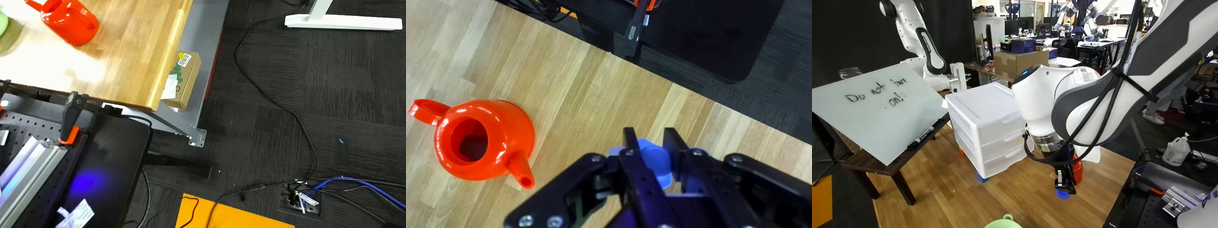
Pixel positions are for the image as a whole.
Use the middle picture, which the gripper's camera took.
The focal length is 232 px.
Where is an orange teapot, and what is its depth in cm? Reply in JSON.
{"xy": [504, 133], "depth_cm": 28.2}
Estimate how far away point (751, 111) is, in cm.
112.2
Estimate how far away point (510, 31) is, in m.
0.367
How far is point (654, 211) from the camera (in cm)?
7.6
